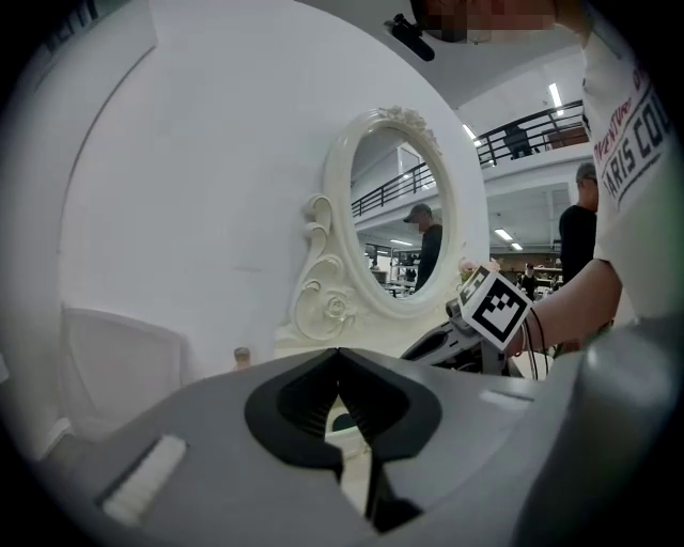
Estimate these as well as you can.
Prompt: In this photo, does the surface at (340,174) lie less than 600 mm from the point the shot was taken from?
Response: Yes

Prompt: In this photo, does the surface at (261,314) lie less than 800 mm from the point the shot was taken from?
Response: Yes

Prompt: In this photo, does the surface at (298,317) lie less than 140 mm from the point the shot was taken from?
Response: No

Prompt: In this photo, does the surface at (313,331) lie less than 760 mm from the point the shot was taken from?
Response: Yes

Prompt: In this photo, does the surface at (449,378) lie less than 30 mm from the point the shot was taken from?
Response: No

Prompt: In this photo, does the surface at (399,142) lie less than 200 mm from the point the shot was taken from?
Response: No

Prompt: Give me the depth of the surface at (475,361).
Response: Approximately 146 mm

